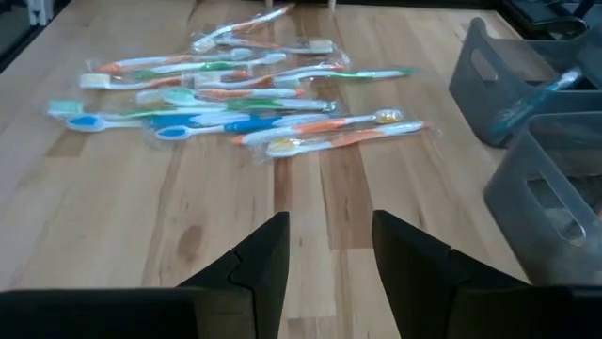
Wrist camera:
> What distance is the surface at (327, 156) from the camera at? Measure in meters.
Estimated at 0.304 meters.
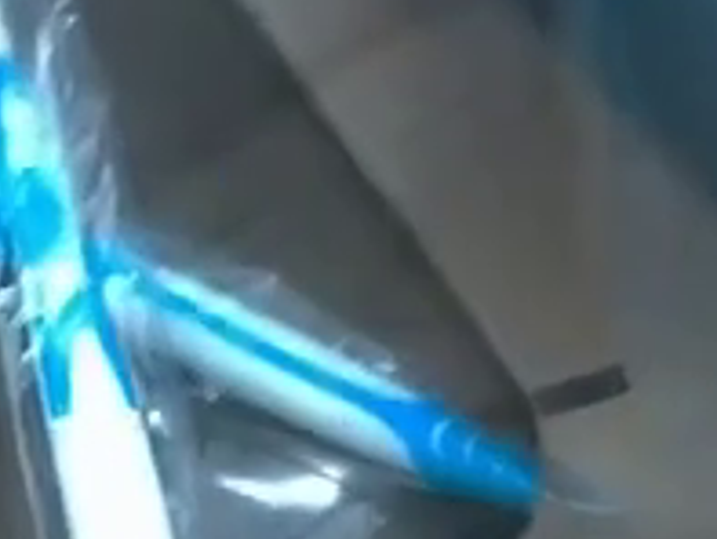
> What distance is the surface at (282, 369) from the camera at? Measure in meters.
Estimated at 0.189 meters.
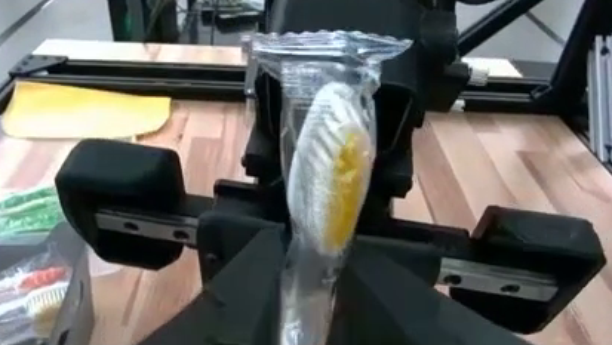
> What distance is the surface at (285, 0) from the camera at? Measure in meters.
Estimated at 0.150 meters.
